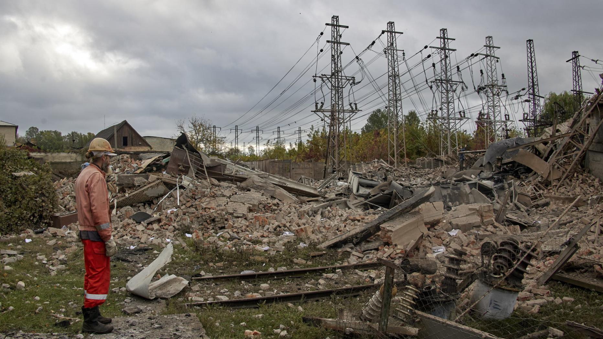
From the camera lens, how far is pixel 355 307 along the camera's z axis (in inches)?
189

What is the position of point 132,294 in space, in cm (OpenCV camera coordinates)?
(-248, 183, 564)

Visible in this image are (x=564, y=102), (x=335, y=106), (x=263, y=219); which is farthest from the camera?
(x=564, y=102)

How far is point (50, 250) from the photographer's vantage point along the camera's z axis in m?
8.17

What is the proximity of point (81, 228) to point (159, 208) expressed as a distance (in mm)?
9129

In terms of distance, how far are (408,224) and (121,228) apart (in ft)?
25.5

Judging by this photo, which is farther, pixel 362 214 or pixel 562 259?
pixel 362 214

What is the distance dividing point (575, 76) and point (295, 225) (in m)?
41.4

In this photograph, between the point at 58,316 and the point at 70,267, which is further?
the point at 70,267

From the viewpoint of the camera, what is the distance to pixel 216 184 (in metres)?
14.5

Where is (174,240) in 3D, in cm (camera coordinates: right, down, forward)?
(-323, 182, 980)

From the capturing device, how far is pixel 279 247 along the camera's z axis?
9008 millimetres

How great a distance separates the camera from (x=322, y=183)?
25234 mm

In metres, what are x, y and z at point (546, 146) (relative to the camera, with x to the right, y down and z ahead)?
(11.38, -1.05, 17.89)

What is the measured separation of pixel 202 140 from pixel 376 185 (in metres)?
26.8

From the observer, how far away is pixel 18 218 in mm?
9805

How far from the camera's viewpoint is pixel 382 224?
9.14 m

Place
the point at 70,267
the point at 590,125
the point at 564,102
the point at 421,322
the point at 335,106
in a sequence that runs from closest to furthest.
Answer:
the point at 421,322, the point at 70,267, the point at 590,125, the point at 335,106, the point at 564,102

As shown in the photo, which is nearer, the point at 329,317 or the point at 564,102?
the point at 329,317

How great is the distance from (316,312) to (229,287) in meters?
1.94

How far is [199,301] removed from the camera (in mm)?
5539

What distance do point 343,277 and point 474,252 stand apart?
9.75 ft

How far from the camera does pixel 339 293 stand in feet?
20.2
